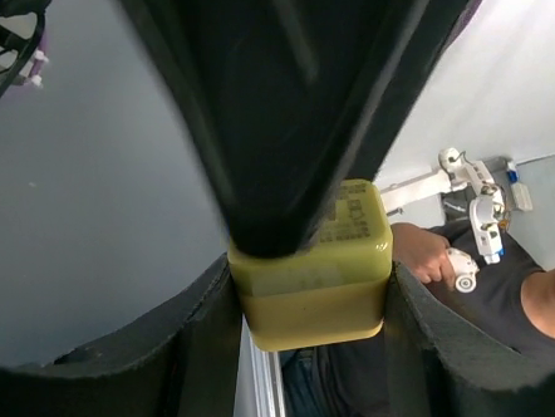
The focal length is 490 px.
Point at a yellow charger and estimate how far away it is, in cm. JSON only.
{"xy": [317, 297], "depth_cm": 12.7}
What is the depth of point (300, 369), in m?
1.08
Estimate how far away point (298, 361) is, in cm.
108.4
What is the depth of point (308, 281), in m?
0.12
